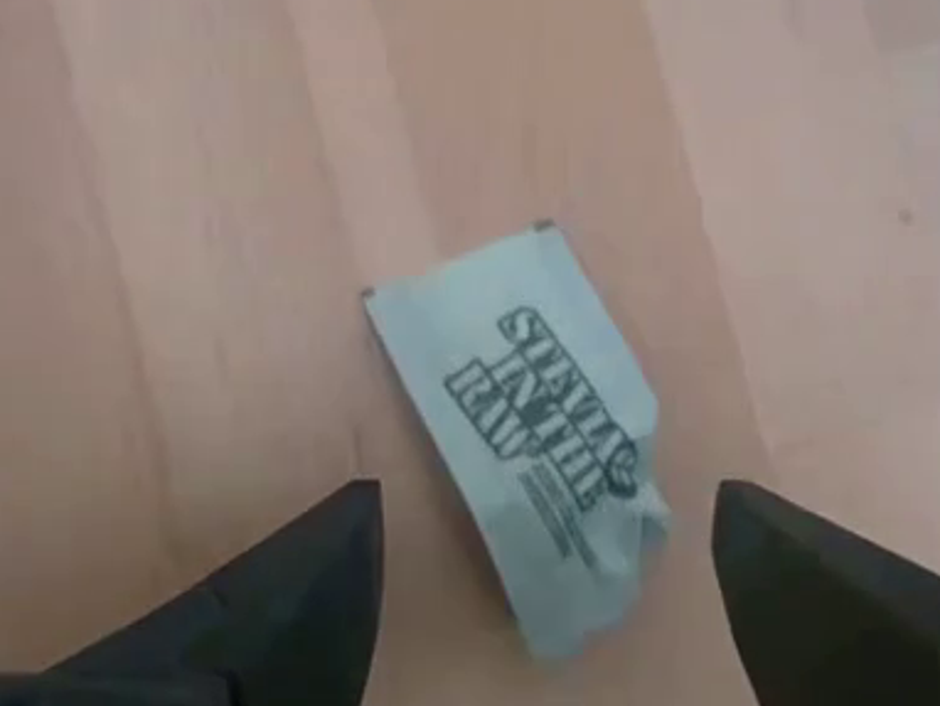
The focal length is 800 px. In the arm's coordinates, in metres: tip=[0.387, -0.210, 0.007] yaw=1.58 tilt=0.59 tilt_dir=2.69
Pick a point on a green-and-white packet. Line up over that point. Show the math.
Green-and-white packet: at (527, 389)
Going straight down, the gripper lands at: (533, 537)
Offset right in the image ≈ -0.001 m
Offset up in the image ≈ 0.021 m
Image right, in the arm's axes = (cos(yaw), sin(yaw)) = (cos(1.58), sin(1.58)) = (-0.009, 1.000)
Image up, in the arm's axes = (-sin(yaw), cos(yaw)) = (-1.000, -0.009)
Move = offset right × image right + offset up × image up = -0.001 × (-0.009, 1.000) + 0.021 × (-1.000, -0.009) = (-0.021, -0.001) m
Target = tip + move = (0.387, -0.210) + (-0.021, -0.001) = (0.366, -0.211) m
Length of the move = √((-0.021)² + (-0.001)²) = 0.021 m
Lined up before the move (within 0.02 m)? 0.021 ≥ 0.02, so no
